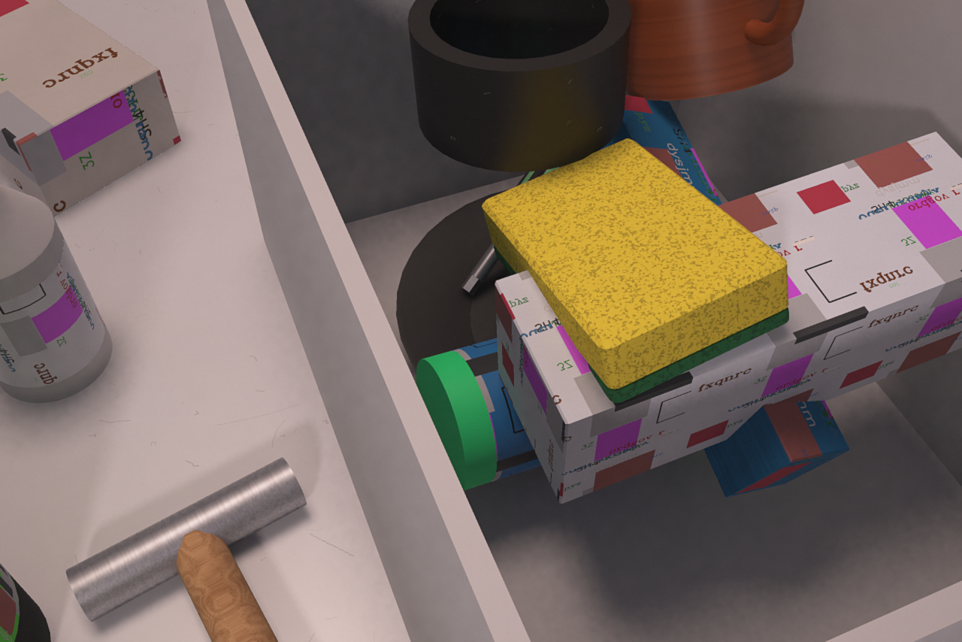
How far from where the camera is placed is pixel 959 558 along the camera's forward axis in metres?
0.46

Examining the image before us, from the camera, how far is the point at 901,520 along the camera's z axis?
47.4 centimetres

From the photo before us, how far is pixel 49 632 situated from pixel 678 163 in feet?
1.21

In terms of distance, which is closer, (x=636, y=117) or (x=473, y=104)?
(x=473, y=104)

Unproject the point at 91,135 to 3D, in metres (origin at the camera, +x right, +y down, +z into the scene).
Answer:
(-0.247, -0.117, 0.594)

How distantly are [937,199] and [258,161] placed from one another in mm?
301

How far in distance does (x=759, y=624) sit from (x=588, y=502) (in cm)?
9.9

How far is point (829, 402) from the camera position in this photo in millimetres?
519

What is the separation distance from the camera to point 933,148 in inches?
15.52

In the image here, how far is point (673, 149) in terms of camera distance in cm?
44.9

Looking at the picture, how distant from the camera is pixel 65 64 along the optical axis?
23.94 inches

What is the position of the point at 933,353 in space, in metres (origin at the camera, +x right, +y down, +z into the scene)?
(0.199, 0.014, 0.412)

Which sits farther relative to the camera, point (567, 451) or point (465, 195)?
point (465, 195)

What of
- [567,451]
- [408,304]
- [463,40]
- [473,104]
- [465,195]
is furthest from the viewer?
[465,195]

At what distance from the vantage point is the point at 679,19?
16.86 inches

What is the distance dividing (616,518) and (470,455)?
10.3 cm

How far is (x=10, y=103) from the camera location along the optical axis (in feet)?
1.91

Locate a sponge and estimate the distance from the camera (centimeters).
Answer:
(638, 266), 33.9 centimeters
